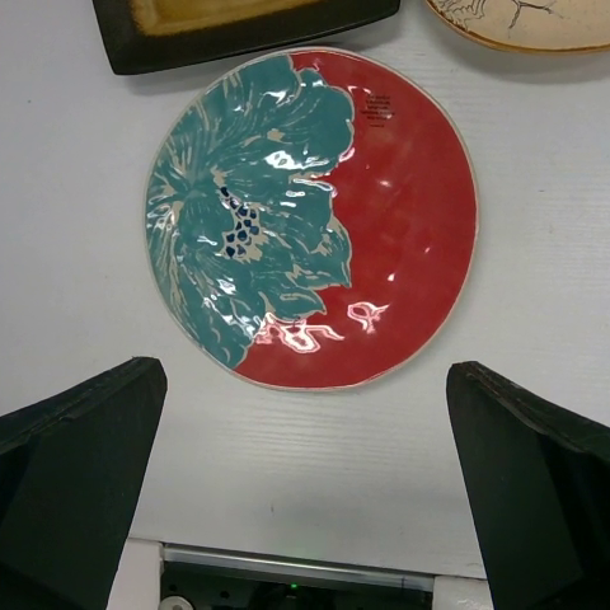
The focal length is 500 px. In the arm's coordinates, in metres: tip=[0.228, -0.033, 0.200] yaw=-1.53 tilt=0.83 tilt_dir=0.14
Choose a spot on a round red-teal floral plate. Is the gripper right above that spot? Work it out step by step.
Round red-teal floral plate: at (314, 216)
Spot straight below the gripper: (340, 323)
Gap right in the image: about -0.018 m
Gap up in the image: about 0.070 m
Image right, in the arm's axes = (cos(yaw), sin(yaw)) = (cos(-1.53), sin(-1.53)) = (0.041, -0.999)
Image up, in the arm's axes = (-sin(yaw), cos(yaw)) = (0.999, 0.041)
Move = gap right * image right + gap up * image up = -0.018 * (0.041, -0.999) + 0.070 * (0.999, 0.041) = (0.069, 0.021) m
New position = tip + move = (0.228, -0.033) + (0.069, 0.021) = (0.297, -0.012) m
Length of the move = sqrt(0.069^2 + 0.021^2) = 0.072 m
Lined up (within 0.02 m)? 0.072 >= 0.02, so no
